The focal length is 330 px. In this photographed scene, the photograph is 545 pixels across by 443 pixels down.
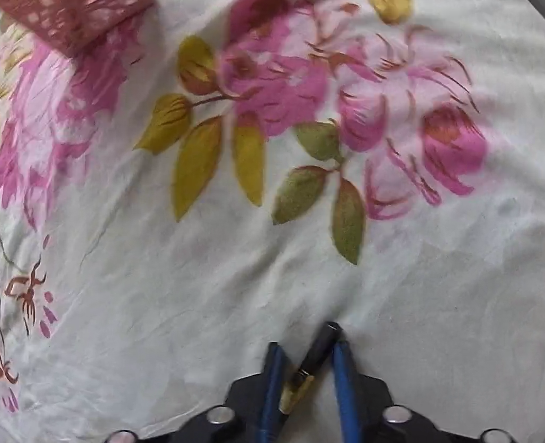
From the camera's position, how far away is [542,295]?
0.11 meters

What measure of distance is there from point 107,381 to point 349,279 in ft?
0.46

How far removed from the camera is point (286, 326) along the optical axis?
0.433ft

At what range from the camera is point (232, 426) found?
6.7cm

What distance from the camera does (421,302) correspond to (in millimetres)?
122

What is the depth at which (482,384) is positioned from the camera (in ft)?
0.36

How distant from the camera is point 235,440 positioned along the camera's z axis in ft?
0.21

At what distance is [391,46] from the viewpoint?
136 mm

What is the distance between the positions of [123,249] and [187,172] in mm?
49

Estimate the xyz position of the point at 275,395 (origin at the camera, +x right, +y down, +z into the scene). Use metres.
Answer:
(0.000, 0.048, 0.082)

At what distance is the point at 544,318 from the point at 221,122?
0.583ft

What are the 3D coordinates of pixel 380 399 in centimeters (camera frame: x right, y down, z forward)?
(3.0, 5.0, 7.9)

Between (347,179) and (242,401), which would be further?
(347,179)

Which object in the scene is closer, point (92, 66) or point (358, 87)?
point (358, 87)

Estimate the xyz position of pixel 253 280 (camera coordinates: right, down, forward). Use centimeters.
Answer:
(-0.8, 2.5, 13.6)

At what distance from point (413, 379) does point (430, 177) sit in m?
0.09

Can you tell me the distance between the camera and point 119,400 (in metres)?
0.14

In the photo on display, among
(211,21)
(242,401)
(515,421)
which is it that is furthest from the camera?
(211,21)

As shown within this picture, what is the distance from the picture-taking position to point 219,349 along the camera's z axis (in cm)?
13.6

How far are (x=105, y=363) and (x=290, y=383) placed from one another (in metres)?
0.10

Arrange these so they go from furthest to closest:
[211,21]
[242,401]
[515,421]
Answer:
1. [211,21]
2. [515,421]
3. [242,401]

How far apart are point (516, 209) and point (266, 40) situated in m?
0.14
